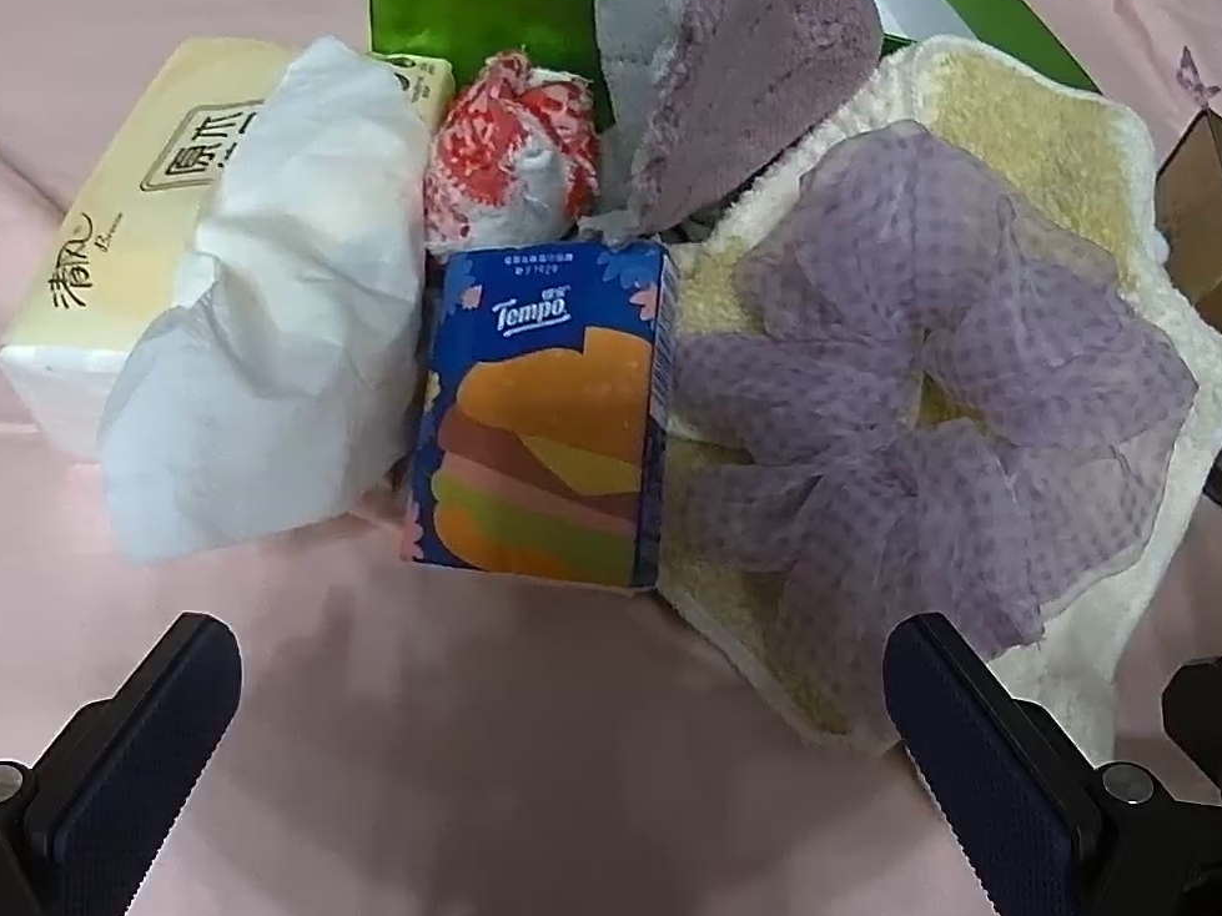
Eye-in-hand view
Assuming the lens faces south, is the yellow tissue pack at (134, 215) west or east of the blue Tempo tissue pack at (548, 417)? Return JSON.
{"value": "east"}
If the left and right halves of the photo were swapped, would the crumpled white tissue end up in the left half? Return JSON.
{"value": "no"}
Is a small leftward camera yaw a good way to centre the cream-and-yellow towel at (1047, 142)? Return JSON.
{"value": "no"}
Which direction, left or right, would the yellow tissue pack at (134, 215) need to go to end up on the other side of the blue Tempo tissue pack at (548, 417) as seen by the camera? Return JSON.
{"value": "right"}
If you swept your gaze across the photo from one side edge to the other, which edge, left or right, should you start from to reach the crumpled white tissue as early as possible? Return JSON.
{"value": "left"}
